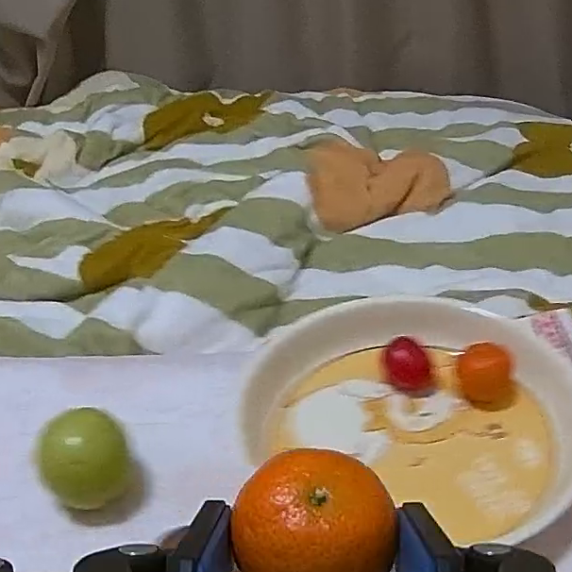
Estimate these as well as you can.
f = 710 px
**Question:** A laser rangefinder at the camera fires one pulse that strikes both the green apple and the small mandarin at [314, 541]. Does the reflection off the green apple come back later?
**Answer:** yes

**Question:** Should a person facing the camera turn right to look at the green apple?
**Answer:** yes

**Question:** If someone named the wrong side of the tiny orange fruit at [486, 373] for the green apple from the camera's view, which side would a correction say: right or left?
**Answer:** left

